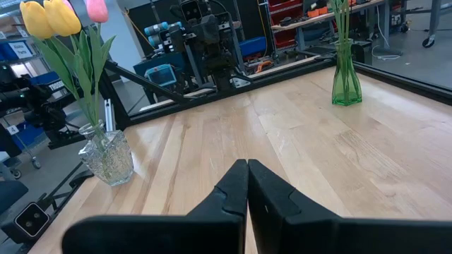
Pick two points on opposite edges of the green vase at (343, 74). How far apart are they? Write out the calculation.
Physical span: about 12.3 cm
Opposite edges: (341, 44), (347, 105)
Apparent span = sqrt((347 - 341)^2 + (105 - 44)^2) = 61 px
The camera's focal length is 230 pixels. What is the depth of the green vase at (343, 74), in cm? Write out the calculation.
Depth = focal length * physical span / apparent span = 230 * 12.3 / 61 = 46.4 cm
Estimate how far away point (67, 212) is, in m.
0.421
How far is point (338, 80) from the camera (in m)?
0.471
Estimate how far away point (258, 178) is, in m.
0.084
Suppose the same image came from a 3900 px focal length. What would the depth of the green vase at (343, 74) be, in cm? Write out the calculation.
Depth = focal length * physical span / apparent span = 3900 * 12.3 / 61 = 786.4 cm
